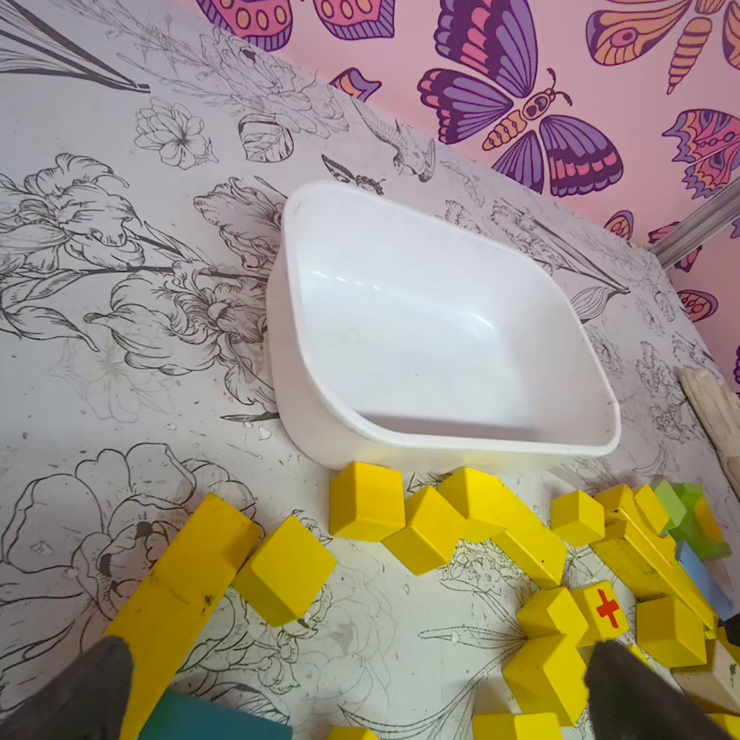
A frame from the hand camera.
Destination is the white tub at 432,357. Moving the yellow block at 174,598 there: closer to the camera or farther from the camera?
Farther

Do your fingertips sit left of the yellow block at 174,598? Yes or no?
No

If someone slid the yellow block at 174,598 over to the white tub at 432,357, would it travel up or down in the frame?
Up

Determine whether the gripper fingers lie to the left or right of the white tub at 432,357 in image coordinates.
Left

